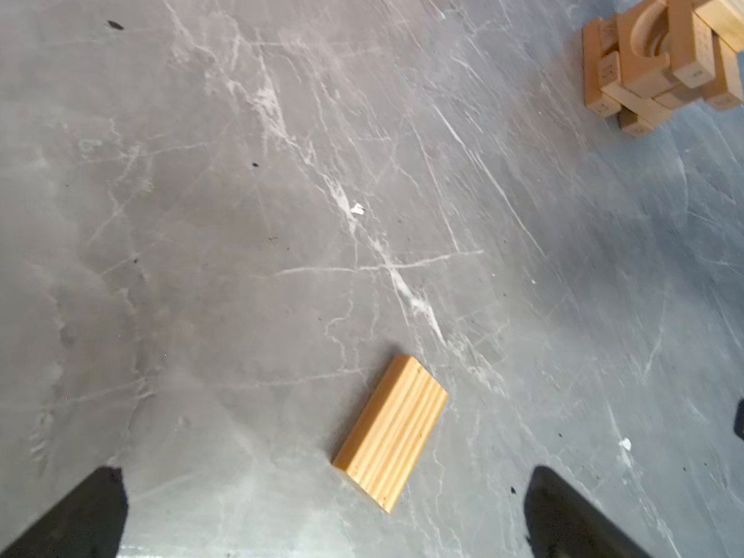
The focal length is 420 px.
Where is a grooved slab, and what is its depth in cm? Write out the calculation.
Location: (384, 444)
Edge pixels: (361, 487), (427, 372)
Size in pixels = √((427 - 361)² + (487 - 372)²) = 133 px
Physical size ≈ 5.8 cm
Depth = focal length × physical size / size in pixels = 420 × 5.8 / 133 = 18.3 cm
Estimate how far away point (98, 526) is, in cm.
8.3
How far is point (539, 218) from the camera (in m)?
0.293
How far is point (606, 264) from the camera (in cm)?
31.8
